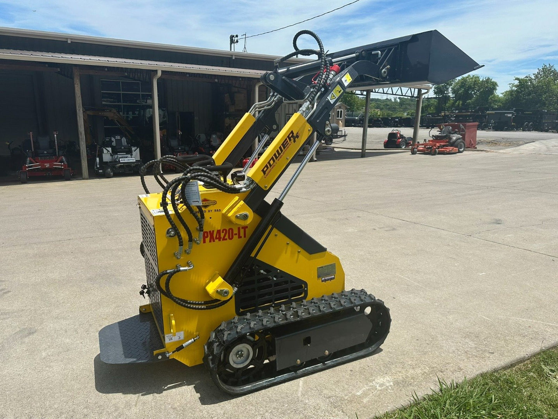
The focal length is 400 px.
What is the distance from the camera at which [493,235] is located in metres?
7.18

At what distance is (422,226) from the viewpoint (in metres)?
7.84

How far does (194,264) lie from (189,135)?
21.9 m

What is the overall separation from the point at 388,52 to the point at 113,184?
11.5 m

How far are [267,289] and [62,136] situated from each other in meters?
22.4

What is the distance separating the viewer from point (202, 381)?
3.26 m

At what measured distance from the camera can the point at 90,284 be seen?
17.0 feet

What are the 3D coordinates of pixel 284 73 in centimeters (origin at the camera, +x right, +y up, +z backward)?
(6, 139, -411)

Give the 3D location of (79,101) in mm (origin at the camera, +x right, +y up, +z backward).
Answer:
(-7073, 3821, -14242)

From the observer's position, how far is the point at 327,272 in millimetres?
3713

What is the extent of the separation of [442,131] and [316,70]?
24.2 m

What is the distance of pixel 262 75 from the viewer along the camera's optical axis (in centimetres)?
352

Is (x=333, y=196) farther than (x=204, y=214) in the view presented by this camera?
Yes

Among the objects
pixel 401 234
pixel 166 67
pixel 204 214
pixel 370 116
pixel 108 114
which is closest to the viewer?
pixel 204 214

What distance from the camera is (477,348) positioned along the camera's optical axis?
369 centimetres

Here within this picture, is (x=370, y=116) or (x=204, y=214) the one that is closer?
(x=204, y=214)

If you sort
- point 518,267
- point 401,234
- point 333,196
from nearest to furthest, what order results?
point 518,267, point 401,234, point 333,196

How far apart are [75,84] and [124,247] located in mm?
10037

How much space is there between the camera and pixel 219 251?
3186mm

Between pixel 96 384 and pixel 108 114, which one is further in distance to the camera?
pixel 108 114

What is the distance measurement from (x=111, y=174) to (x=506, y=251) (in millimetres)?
13632

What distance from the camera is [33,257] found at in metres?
6.13

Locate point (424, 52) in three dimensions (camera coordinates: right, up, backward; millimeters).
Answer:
(1546, 1665, -4273)
